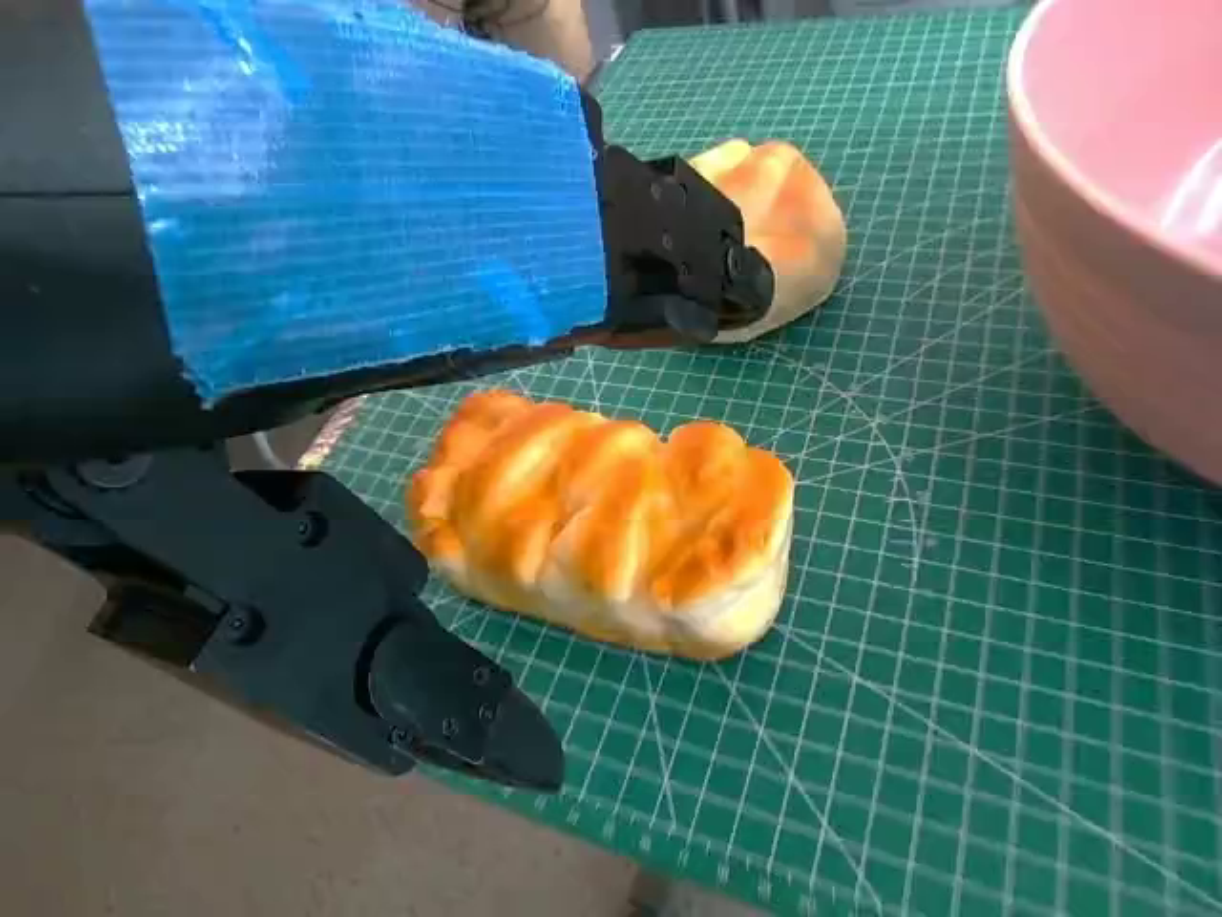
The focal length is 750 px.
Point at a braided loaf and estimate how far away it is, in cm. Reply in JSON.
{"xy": [602, 539], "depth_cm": 18.8}
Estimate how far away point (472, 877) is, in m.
0.82
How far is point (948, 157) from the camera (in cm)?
31.7
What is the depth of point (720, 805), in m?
0.18
